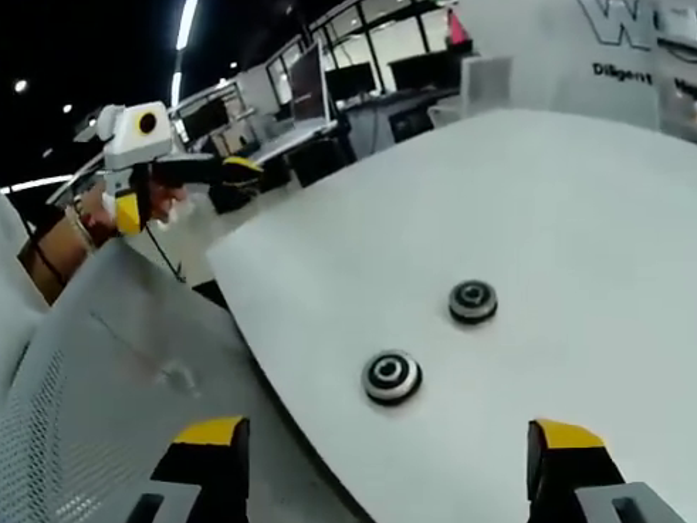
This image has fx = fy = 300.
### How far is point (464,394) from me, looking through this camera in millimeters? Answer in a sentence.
Relative to the camera, point (464,394) sits at a depth of 186 mm.

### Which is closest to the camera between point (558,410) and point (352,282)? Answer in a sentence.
Looking at point (558,410) and point (352,282), the camera sits closer to point (558,410).

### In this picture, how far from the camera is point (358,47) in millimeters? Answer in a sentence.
The depth of point (358,47) is 3535 mm.

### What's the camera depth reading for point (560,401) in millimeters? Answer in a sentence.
From the viewpoint of this photo, point (560,401) is 150 mm away.

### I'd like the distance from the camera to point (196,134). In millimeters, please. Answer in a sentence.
Relative to the camera, point (196,134) sits at a depth of 3188 mm.

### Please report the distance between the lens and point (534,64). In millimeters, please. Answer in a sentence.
Point (534,64) lies at roughly 1512 mm from the camera.

